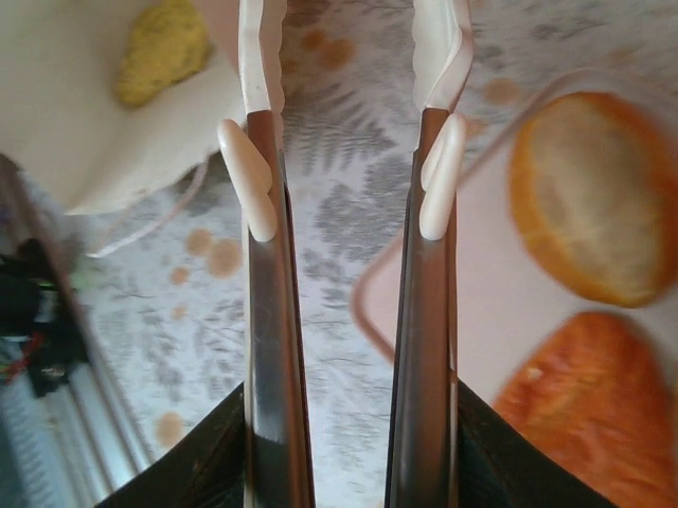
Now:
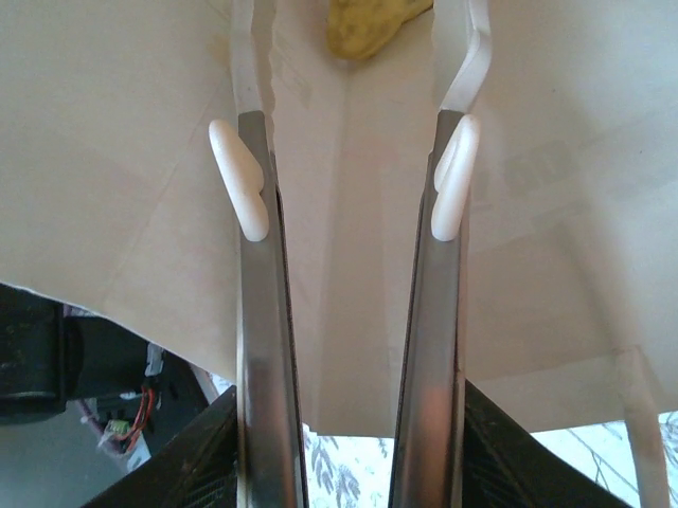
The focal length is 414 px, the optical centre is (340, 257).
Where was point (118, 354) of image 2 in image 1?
[20, 299]
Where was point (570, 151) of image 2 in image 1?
[309, 195]
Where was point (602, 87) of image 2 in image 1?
[327, 167]
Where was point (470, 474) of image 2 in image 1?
on the gripper
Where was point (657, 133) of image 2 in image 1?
[343, 191]
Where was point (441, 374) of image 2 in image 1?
moved
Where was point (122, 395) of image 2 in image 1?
[8, 337]
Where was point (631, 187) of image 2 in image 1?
[330, 214]
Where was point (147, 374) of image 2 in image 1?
[38, 321]
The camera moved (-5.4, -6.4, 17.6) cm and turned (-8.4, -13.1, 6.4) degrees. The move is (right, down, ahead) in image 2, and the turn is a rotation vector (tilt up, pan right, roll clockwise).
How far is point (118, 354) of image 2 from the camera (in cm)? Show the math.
Match in image 1: (20, 299)
Lens distortion: small
Without the rotation = (20, 299) rotated by (8.4, 13.1, -6.4) degrees = (155, 262)
Parallax in y = 262 - 354 = -92 px
Pixels from centre = 262 - 257 = 5 px
Depth = (focal length * move down - pixels from centre * move ahead) / parallax = (414 * (-6.4) - 5 * 17.6) / (-92) = (-2649.6 - 88) / (-92) = -2737.6 / (-92) = 29.8 cm
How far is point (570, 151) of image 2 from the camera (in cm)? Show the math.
Match in image 1: (309, 195)
Lens distortion: small
Without the rotation = (309, 195) rotated by (8.4, 13.1, -6.4) degrees = (394, 129)
Parallax in x = 394 - 570 = -176 px
Pixels from centre = 394 - 340 = 54 px
Depth = (focal length * move right - pixels from centre * move ahead) / parallax = (414 * (-5.4) - 54 * 17.6) / (-176) = (-2235.6 - 950.4) / (-176) = -3186 / (-176) = 18.1 cm
